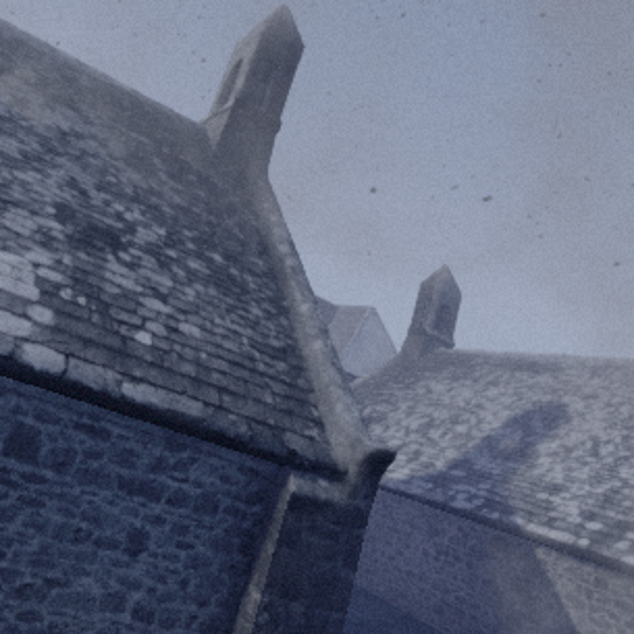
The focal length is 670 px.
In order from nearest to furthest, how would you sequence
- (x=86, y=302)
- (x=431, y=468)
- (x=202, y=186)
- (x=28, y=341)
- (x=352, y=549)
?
1. (x=28, y=341)
2. (x=86, y=302)
3. (x=352, y=549)
4. (x=202, y=186)
5. (x=431, y=468)

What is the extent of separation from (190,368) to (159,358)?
44cm

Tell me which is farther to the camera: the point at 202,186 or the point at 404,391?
the point at 404,391

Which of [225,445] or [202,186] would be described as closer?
[225,445]

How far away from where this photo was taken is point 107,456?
755 centimetres

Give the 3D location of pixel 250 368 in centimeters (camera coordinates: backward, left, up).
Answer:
(-935, 94, -64)

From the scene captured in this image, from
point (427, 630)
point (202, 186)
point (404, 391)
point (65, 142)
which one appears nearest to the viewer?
point (65, 142)

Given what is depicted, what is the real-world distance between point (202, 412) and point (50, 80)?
7784 millimetres

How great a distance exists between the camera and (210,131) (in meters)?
14.8

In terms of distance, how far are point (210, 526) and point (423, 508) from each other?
1303 cm

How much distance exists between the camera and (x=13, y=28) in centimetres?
1262

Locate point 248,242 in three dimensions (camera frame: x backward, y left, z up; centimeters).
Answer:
(-1206, 128, 142)

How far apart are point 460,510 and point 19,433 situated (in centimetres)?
1412

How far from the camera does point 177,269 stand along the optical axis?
392 inches

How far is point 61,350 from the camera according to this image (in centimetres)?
734

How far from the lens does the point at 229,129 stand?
47.4 ft

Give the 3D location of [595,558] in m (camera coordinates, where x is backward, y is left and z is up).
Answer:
(-15.61, -5.81, -4.88)

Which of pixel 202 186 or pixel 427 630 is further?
pixel 427 630

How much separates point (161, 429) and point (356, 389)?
74.0 feet

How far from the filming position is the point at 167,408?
7.75 meters

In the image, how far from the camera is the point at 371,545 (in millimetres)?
21472

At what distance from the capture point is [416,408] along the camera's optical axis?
85.3 ft

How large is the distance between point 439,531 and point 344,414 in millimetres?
11237
